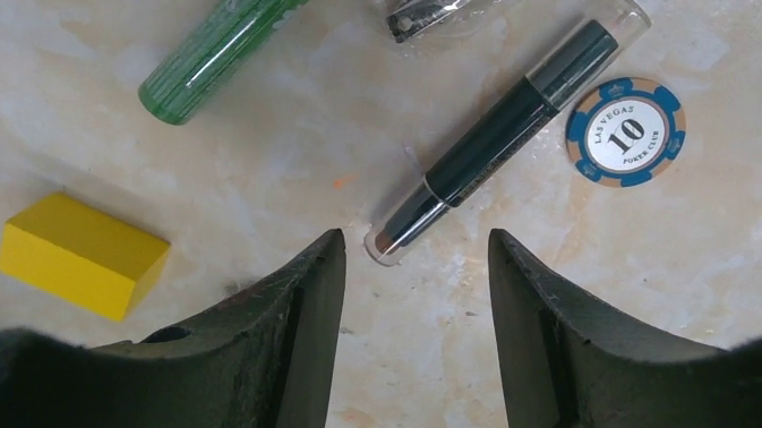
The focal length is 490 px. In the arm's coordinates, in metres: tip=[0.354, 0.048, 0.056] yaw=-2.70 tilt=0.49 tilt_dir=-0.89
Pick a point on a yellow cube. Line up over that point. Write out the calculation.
Yellow cube: at (75, 251)
Going straight down, the gripper lands at: (427, 200)
Gap right in the picture ≈ -0.130 m
Gap up in the picture ≈ -0.023 m
Picture right, in the arm's axes = (cos(yaw), sin(yaw)) = (cos(-2.70), sin(-2.70)) = (-0.904, -0.427)
Picture up, in the arm's axes = (-sin(yaw), cos(yaw)) = (0.427, -0.904)
Move = gap right × picture right + gap up × picture up = -0.130 × (-0.904, -0.427) + (-0.023) × (0.427, -0.904) = (0.108, 0.076) m
New position = tip + move = (0.354, 0.048) + (0.108, 0.076) = (0.462, 0.124) m
Distance to move = √(0.108² + 0.076²) = 0.132 m
Lined up before moving (within 0.02 m)? 0.132 ≥ 0.02, so no
